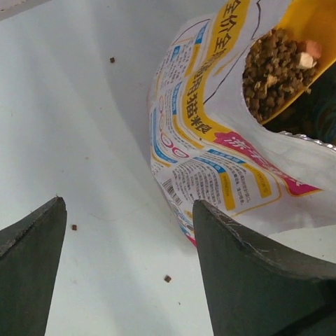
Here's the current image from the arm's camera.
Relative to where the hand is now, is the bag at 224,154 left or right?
right
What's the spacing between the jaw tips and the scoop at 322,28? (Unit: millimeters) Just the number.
248
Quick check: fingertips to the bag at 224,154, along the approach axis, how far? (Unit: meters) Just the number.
0.091
